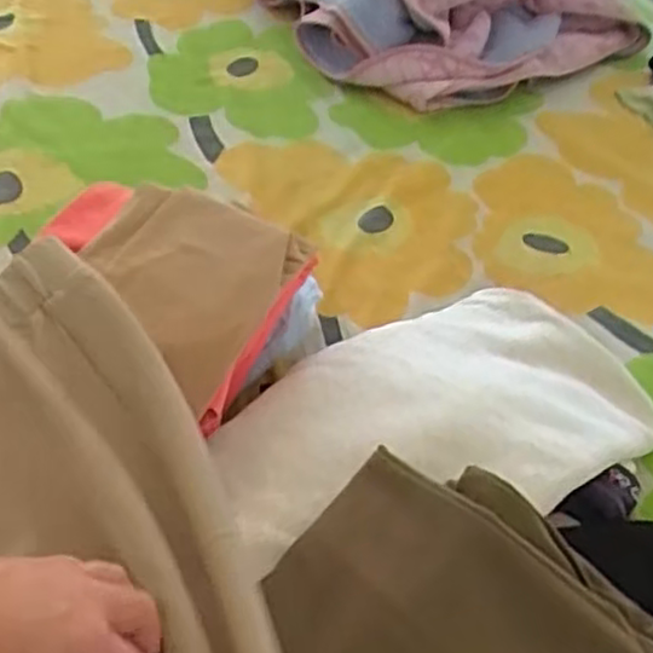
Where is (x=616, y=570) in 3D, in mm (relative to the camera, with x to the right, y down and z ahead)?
(198, 166, 595)

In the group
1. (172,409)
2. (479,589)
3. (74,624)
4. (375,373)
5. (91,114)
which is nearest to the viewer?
(74,624)

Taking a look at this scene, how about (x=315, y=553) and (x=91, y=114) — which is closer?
(x=315, y=553)

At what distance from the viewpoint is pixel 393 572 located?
1.743 feet

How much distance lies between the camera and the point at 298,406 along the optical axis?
2.137 feet

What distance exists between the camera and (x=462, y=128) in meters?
1.085

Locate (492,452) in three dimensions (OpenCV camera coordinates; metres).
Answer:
(0.116, 0.088, 0.603)

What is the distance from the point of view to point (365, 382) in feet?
2.130

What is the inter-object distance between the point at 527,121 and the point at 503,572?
0.723m

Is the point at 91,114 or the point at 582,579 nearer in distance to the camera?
the point at 582,579

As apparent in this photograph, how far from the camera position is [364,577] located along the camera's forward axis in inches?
21.09

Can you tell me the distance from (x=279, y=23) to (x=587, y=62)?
1.452 ft

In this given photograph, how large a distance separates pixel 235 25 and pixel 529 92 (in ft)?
1.374

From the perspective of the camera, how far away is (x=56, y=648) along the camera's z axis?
0.424 meters

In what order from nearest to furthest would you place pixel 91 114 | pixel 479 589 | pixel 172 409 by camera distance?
pixel 479 589, pixel 172 409, pixel 91 114

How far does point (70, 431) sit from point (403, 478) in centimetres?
21.4

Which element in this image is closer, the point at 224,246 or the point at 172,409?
the point at 172,409

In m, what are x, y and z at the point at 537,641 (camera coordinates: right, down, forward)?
(0.122, 0.182, 0.506)

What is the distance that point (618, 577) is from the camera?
0.593 metres

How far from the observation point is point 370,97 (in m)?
1.095

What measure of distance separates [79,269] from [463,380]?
302mm

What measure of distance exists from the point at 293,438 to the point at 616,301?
43.9 centimetres

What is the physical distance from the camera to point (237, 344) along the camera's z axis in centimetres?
64.7
